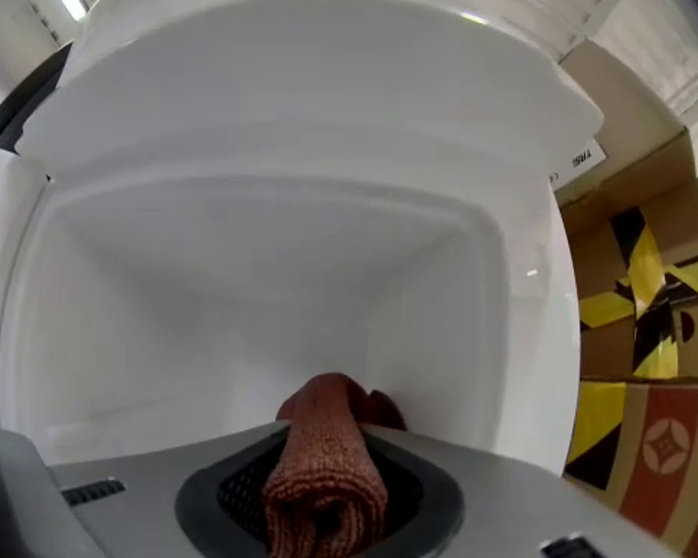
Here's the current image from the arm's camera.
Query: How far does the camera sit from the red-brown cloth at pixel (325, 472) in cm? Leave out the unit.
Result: 4.8
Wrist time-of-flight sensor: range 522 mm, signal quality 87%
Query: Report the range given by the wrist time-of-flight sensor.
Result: 522 mm
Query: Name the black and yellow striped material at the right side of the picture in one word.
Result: Tape
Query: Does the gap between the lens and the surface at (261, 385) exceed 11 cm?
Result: yes
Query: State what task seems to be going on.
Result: A gripper seems to be putting a knitted item into a white container or taking it out.
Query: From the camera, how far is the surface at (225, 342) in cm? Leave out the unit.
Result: 19.6
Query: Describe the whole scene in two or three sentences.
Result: A grey gripper at the bottom of the view holds a rust-coloured knitted item over or inside a white, smooth-walled container that looks otherwise empty. To the right are brown cardboard boxes, with black and yellow striped tape on them. The background is pale, with a bright light at the top left.
